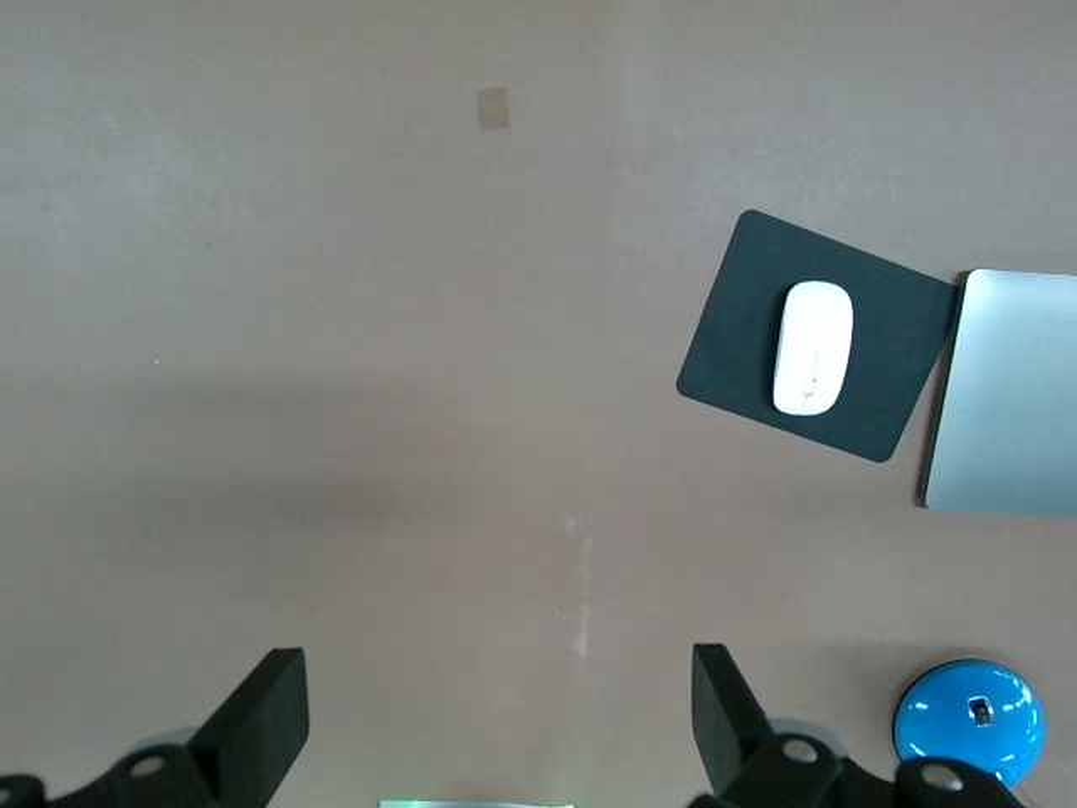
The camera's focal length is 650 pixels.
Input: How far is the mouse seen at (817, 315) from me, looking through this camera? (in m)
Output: Roughly 0.526 metres.
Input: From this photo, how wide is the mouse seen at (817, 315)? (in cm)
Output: Roughly 5.8 centimetres.
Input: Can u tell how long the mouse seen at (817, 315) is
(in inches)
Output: Roughly 4.4 inches.
